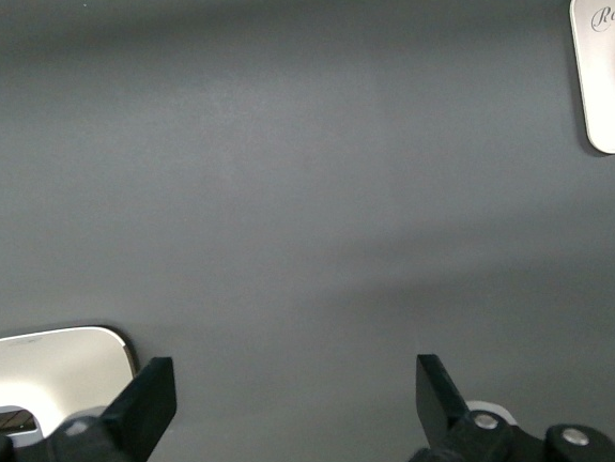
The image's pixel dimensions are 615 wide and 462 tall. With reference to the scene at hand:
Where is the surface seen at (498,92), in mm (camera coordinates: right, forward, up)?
(250, 527, 181)

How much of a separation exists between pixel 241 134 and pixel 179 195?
117 mm

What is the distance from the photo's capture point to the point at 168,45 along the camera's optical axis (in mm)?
533

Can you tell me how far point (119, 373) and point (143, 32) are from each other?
44.4cm

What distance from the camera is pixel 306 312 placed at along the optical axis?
0.584m

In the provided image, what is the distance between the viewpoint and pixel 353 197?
21.88 inches

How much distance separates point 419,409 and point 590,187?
21.20 inches

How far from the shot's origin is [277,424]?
0.613 meters

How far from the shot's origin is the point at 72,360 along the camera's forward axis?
498mm

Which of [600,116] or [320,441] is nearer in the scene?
[600,116]

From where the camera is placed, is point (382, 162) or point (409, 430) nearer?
point (382, 162)

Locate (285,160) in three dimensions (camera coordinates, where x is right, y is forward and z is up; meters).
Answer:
(-0.029, 0.551, 0.093)

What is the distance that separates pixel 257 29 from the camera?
52.6 cm

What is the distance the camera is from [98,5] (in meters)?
0.529

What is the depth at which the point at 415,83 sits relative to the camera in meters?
0.529

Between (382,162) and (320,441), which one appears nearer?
(382,162)

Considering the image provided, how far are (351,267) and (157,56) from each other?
1.235 feet

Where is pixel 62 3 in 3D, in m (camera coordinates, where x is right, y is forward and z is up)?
(-0.310, 0.530, 0.288)

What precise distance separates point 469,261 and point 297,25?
387 millimetres

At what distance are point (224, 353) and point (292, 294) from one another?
13.2cm

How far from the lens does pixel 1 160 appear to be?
0.563 m

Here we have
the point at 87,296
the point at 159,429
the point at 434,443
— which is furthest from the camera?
the point at 87,296

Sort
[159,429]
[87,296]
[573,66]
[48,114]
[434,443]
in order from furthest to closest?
[87,296]
[48,114]
[573,66]
[159,429]
[434,443]
